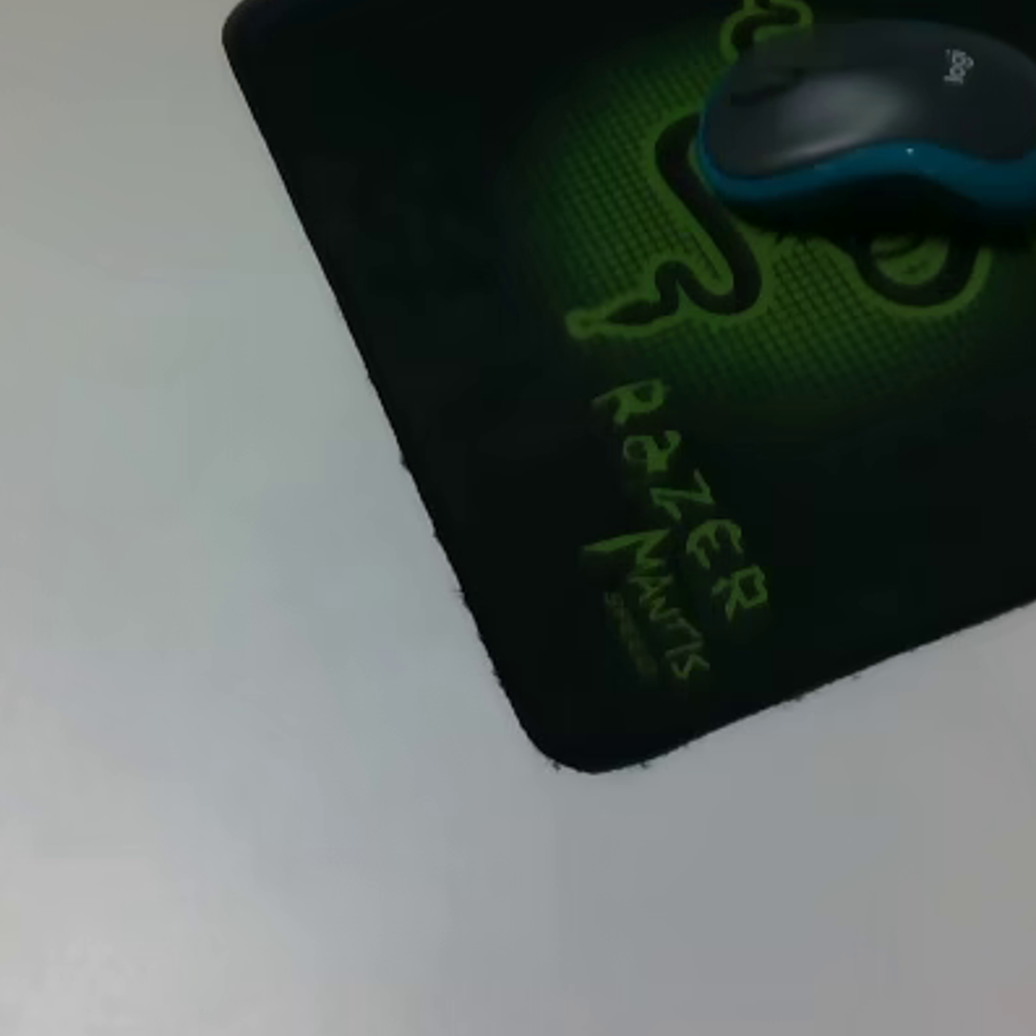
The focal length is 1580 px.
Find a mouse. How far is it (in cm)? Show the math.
Position in the image: (859, 116)
Endpoints: (878, 221), (881, 23)
Span in the image = sqrt((881 - 878)**2 + (221 - 23)**2) = 198 px
Real span ~ 5.3 cm
Depth = focal length * real span / span in the image = 1580 * 5.3 / 198 = 42.3 cm
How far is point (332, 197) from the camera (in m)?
0.46
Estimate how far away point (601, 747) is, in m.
0.37
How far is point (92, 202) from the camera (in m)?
0.47
